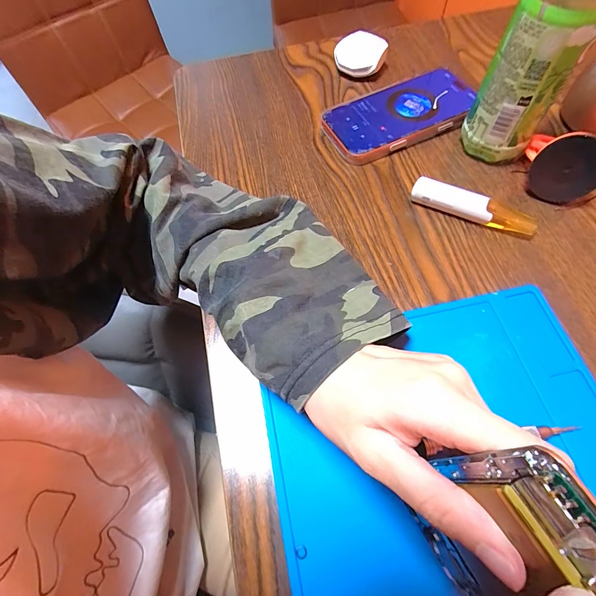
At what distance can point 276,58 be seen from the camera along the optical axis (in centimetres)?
41.7

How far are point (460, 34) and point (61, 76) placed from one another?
992 millimetres

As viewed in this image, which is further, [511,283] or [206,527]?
[206,527]

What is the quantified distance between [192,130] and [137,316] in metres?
0.236

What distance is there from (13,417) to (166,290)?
125 mm

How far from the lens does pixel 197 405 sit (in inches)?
19.41

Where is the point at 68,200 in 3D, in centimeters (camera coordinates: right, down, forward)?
(-13.4, -5.7, 19.3)

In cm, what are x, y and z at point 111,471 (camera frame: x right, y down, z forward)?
(-14.1, 13.1, 25.0)

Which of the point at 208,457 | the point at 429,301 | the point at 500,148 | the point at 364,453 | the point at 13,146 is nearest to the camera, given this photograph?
the point at 364,453

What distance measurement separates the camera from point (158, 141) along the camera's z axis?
0.887 ft

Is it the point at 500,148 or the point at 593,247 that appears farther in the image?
the point at 500,148

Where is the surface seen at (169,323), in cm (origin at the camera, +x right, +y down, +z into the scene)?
(-17.1, 3.4, 44.1)

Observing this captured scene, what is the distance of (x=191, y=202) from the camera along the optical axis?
24.7cm

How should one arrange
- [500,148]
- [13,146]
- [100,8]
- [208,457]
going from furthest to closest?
[100,8] > [208,457] > [500,148] > [13,146]

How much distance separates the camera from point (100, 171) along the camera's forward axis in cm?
22.5

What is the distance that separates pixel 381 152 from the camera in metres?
0.333

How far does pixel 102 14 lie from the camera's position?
0.912 m

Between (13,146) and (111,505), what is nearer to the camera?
(13,146)

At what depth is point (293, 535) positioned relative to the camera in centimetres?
20.1

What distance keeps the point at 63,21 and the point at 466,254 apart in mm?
1106

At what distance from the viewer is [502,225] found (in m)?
0.288

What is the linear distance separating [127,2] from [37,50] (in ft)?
0.929

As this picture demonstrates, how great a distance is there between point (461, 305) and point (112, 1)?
118.2 cm
